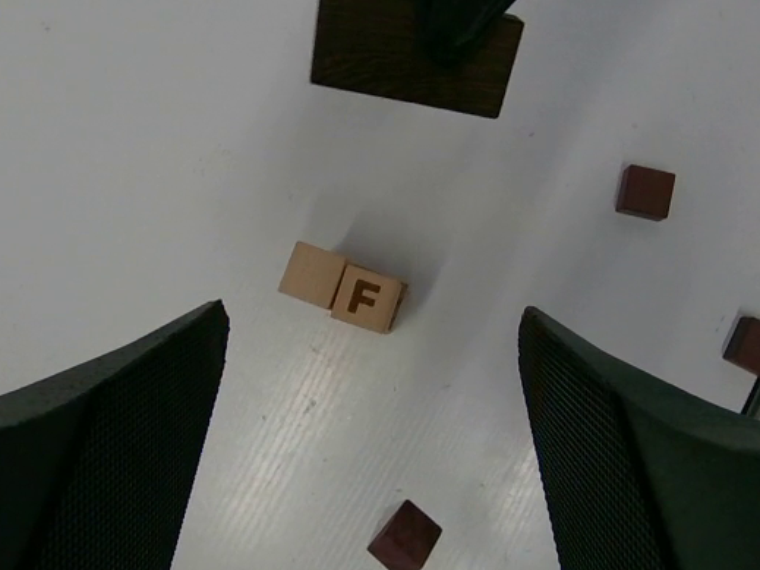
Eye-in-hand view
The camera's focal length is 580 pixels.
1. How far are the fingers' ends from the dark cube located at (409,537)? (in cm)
around 25.7 cm
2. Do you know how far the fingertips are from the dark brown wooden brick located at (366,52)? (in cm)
around 7.9 cm
